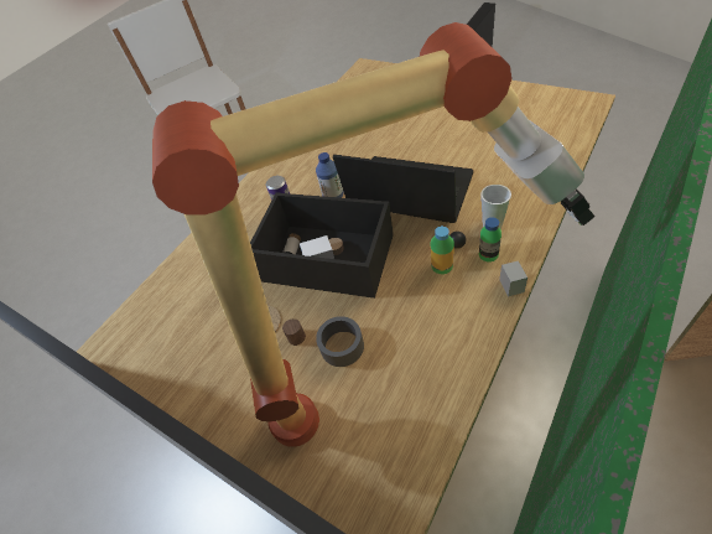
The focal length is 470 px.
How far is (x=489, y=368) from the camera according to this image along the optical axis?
3.140 feet

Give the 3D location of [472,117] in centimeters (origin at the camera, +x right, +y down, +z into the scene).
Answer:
(12.9, -16.7, 52.3)

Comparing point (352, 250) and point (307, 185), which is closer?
point (352, 250)

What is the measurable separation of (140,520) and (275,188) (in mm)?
1290

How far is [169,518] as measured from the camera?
1621 mm

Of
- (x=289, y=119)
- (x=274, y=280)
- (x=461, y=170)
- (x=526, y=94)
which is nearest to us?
(x=289, y=119)

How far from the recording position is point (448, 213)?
3.869ft

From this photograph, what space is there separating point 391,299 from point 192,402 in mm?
495

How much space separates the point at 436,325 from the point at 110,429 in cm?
151.3

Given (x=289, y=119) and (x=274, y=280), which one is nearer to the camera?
(x=289, y=119)

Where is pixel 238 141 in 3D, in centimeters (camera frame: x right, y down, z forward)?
(-10.9, -11.5, 42.9)

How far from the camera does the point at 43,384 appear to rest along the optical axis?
80.13 inches

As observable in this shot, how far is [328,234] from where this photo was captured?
4.089 ft

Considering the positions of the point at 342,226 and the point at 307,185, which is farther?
the point at 307,185

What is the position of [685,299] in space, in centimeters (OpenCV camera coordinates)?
(127.1, 12.4, 185.0)

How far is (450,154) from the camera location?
1.377 metres

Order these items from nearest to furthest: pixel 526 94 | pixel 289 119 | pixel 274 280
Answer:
1. pixel 289 119
2. pixel 274 280
3. pixel 526 94

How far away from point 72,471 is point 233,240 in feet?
5.846

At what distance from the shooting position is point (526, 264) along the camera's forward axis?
43.28 inches

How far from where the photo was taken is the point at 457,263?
44.51 inches

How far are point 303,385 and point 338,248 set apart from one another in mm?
361

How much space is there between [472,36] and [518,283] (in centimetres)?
63.1

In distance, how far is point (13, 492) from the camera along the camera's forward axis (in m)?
1.756
